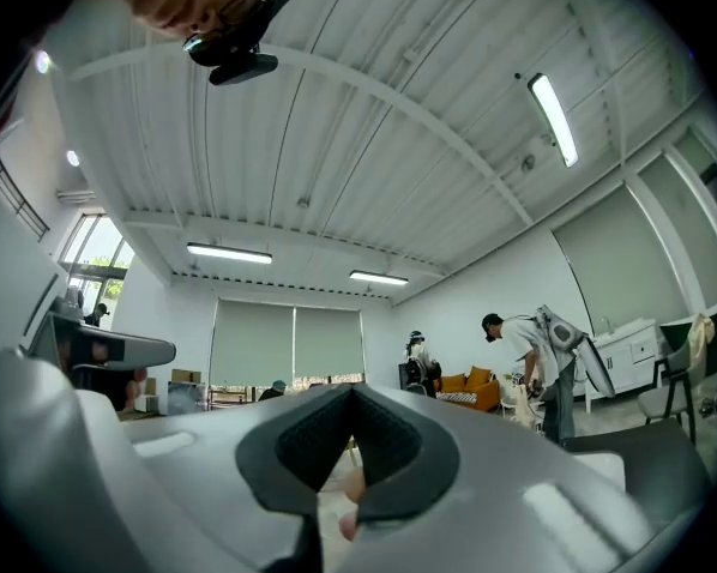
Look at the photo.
### Can you measure pixel (x=371, y=359) to pixel (x=429, y=277)? (Unit: m) Roughly is fine. Just the number.
2.4

### Can you measure pixel (x=272, y=245) to pixel (x=447, y=204)? (Unit: m) Roughly is fine. Just the number.
2.5

### Can you measure pixel (x=447, y=184) to pixel (x=469, y=167)? (Unit: m) Roughly is fine. Just the number.
0.3

